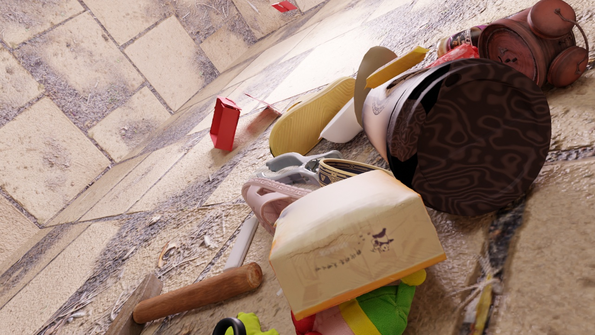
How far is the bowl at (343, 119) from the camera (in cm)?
83.8
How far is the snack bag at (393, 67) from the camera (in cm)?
55.1
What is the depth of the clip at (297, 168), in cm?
73.3
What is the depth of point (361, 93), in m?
0.755
